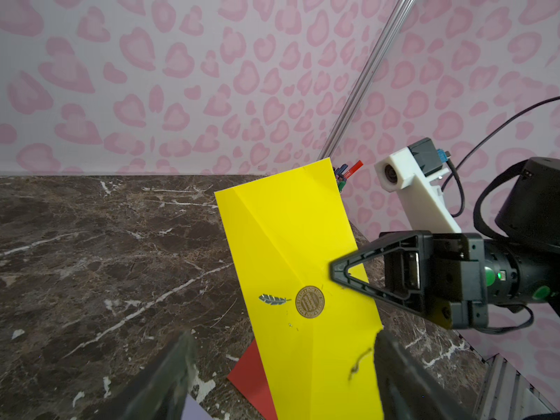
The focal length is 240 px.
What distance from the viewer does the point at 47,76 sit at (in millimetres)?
379

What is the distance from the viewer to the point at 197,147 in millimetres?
608

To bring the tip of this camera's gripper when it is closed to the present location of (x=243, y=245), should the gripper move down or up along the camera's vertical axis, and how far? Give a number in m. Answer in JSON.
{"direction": "up", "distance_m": 0.023}

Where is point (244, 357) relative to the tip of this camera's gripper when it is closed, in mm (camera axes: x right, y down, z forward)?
(-53, 152, 250)

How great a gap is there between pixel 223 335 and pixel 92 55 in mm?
477

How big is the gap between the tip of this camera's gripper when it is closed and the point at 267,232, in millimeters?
102

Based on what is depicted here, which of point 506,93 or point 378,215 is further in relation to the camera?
point 378,215

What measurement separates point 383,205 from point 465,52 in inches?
16.70

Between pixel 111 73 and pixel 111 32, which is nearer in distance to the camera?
pixel 111 32

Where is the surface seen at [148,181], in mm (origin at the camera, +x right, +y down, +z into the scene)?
(-294, -61, 531)

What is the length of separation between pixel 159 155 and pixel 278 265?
498 mm

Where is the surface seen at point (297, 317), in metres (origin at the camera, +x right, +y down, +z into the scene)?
(0.014, 0.081, 0.190)

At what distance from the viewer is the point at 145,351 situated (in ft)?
0.998

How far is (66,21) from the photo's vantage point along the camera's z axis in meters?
0.355

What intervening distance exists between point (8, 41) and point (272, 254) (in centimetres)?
48.0

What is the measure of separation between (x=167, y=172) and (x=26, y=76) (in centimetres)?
28.0

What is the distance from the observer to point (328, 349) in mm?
191

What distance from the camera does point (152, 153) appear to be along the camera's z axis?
55.3 cm

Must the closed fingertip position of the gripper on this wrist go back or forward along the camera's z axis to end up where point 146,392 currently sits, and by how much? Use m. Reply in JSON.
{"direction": "back", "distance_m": 0.032}

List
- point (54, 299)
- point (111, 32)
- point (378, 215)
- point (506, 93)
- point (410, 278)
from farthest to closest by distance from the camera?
point (378, 215) > point (506, 93) > point (111, 32) > point (54, 299) > point (410, 278)

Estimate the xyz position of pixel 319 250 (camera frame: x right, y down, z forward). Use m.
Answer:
(0.033, 0.032, 0.197)

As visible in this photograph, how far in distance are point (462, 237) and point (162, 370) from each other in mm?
195

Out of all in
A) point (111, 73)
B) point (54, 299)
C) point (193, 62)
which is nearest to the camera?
point (54, 299)

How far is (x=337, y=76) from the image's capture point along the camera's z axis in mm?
713

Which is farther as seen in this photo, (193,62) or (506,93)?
(506,93)

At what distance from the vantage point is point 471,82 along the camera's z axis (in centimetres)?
57.5

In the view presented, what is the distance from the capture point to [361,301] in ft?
0.646
